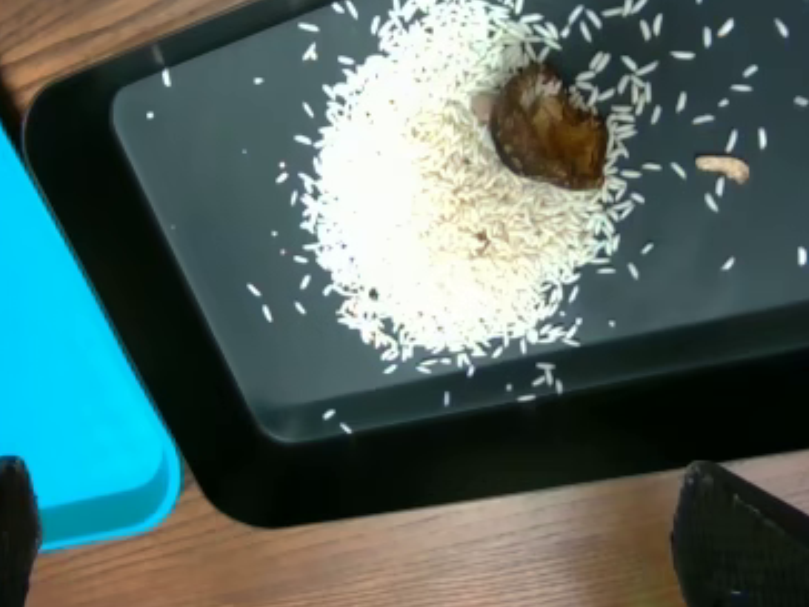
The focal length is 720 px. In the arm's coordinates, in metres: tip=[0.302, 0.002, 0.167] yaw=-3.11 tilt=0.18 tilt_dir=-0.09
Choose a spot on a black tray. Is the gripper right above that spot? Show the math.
Black tray: pixel (765, 359)
Going straight down, the gripper lands at: (442, 145)
Error right in the image ≈ 0.120 m
Error up in the image ≈ -0.072 m
Image right, in the arm's axes = (cos(yaw), sin(yaw)) = (cos(-3.11), sin(-3.11)) = (-1.000, -0.032)
Image up, in the arm's axes = (-sin(yaw), cos(yaw)) = (0.032, -1.000)
Move = error right × image right + error up × image up = 0.120 × (-1.000, -0.032) + (-0.072) × (0.032, -1.000) = (-0.122, 0.068) m
New position = tip + move = (0.302, 0.002) + (-0.122, 0.068) = (0.180, 0.070) m
Distance to move = √((-0.122)² + 0.068²) = 0.140 m
Lined up (within 0.02 m)? 0.140 ≥ 0.02, so no
